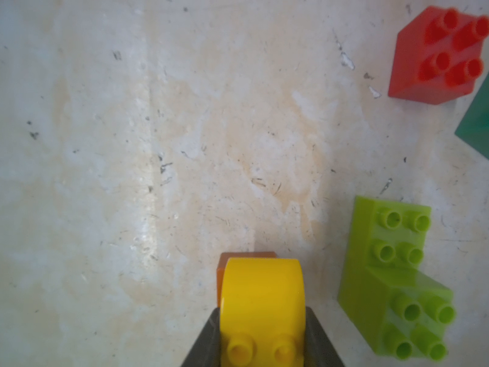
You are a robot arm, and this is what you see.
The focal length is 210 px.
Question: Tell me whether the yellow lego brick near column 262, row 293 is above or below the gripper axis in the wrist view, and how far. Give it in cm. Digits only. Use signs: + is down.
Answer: -2.5

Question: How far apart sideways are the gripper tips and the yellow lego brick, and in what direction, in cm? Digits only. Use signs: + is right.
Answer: -0.1

